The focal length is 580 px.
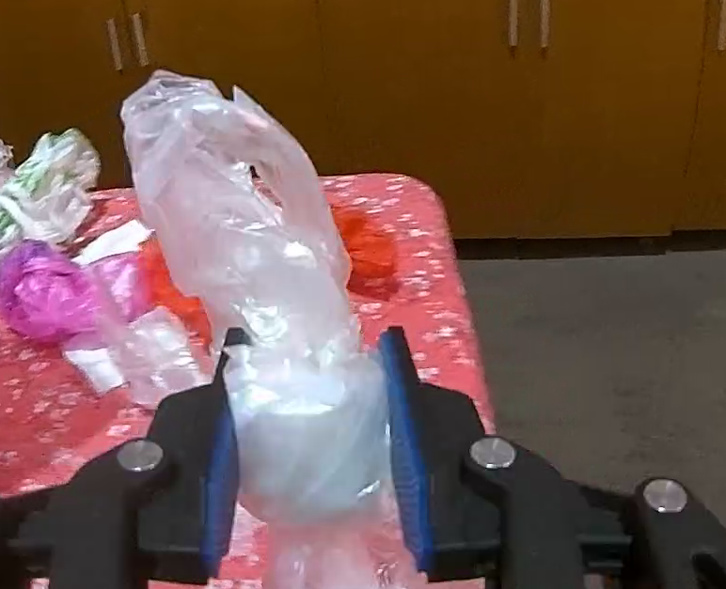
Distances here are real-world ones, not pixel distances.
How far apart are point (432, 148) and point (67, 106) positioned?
0.777 m

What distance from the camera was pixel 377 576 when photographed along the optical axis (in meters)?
0.118

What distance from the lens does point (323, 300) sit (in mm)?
117

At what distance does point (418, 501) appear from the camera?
7.7cm

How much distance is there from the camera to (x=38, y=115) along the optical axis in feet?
3.574

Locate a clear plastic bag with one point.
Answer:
[245,204]

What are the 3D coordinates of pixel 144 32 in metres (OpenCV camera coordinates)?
(-0.418, -0.495, 0.968)

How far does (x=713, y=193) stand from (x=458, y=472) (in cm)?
129.9

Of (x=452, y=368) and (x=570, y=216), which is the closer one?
(x=452, y=368)

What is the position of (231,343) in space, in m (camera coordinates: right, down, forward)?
(-0.025, 0.010, 0.111)

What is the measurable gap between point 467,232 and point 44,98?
965mm

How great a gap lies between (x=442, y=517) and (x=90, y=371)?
338mm

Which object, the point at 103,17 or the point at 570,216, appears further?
the point at 570,216

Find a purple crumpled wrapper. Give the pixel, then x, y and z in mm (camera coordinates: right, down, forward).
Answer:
(47, 293), at (-212, 5, 352)

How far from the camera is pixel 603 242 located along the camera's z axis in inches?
50.31

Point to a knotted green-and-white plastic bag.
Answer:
(8, 204)

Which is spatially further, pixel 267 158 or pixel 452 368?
pixel 452 368

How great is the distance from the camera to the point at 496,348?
1.062m

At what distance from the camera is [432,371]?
0.349m

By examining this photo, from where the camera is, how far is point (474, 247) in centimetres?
131.2
